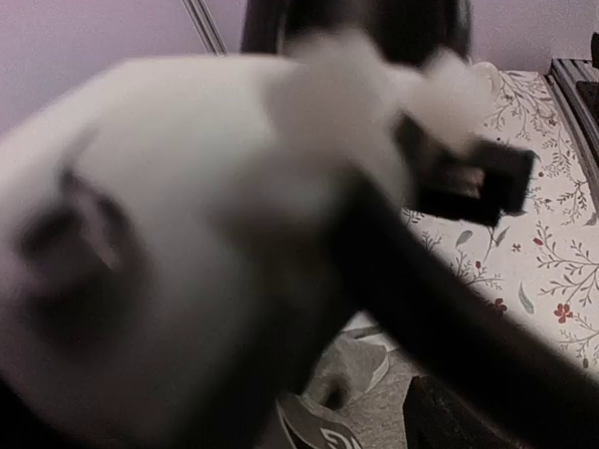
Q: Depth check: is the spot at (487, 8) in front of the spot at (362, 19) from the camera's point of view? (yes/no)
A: No.
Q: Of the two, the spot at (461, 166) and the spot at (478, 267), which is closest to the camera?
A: The spot at (461, 166).
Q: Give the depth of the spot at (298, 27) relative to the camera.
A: Approximately 6.8 cm.
